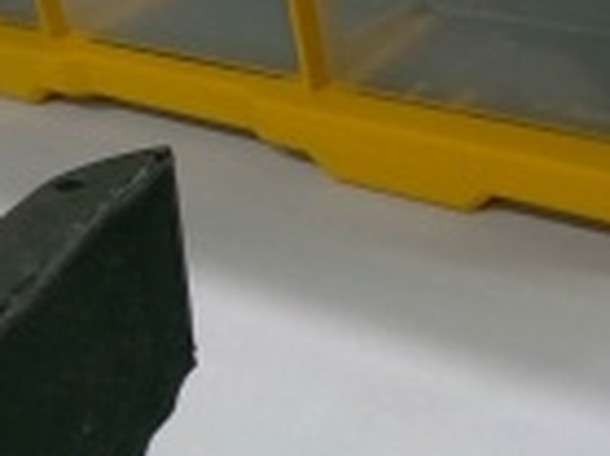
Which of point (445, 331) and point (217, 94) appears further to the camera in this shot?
point (217, 94)

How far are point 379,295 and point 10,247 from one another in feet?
0.560

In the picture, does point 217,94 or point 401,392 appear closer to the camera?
point 401,392

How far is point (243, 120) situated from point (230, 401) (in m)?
0.114

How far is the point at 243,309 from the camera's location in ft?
0.832

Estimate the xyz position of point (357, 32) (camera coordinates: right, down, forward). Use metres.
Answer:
(0.016, -0.057, 0.279)

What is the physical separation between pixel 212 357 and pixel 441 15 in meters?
0.107

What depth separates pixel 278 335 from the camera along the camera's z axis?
24.2cm

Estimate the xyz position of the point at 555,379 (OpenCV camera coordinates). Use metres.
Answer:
(0.055, 0.034, 0.209)

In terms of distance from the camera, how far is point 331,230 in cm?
27.6

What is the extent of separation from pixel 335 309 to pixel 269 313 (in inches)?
0.66

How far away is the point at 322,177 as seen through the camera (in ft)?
0.984

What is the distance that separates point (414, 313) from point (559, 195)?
0.049 m

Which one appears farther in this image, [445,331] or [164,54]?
[164,54]

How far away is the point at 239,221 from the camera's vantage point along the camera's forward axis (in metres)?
0.288

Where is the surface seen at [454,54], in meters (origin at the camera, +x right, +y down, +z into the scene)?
(0.041, -0.048, 0.262)

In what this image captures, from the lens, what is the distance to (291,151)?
318 millimetres

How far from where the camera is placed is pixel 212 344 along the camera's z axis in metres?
0.244

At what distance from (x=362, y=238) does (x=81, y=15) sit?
15.3 cm

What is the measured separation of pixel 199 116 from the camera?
0.329m

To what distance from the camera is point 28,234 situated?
84mm
